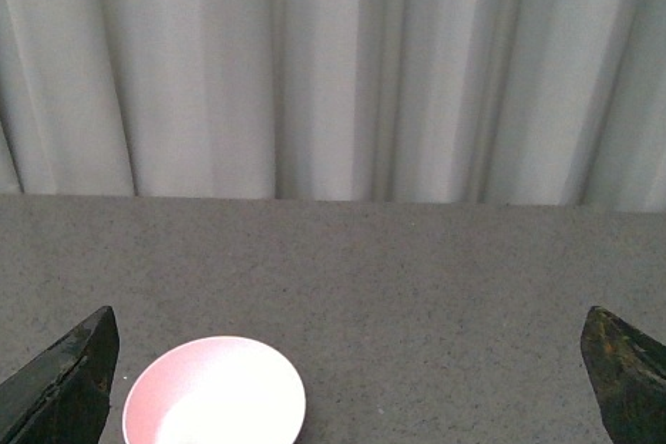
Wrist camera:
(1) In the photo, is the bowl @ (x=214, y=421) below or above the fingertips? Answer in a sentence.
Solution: The bowl @ (x=214, y=421) appears below the fingertips in the photo.
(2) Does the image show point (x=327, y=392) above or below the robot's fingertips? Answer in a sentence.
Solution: Point (x=327, y=392) appears below the robot's fingertips in the image.
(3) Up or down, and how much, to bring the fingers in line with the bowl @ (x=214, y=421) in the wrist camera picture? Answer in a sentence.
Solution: Moving 289 millimetres down aligns it.
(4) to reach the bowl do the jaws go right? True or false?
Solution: false
